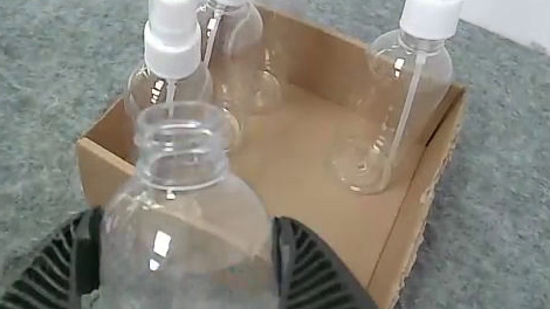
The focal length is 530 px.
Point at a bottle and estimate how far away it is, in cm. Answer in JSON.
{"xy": [187, 272], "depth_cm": 12.7}
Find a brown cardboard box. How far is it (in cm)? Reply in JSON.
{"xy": [375, 231], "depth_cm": 36.1}
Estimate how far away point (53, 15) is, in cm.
45.8
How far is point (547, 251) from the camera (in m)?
0.355
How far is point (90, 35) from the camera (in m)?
0.447
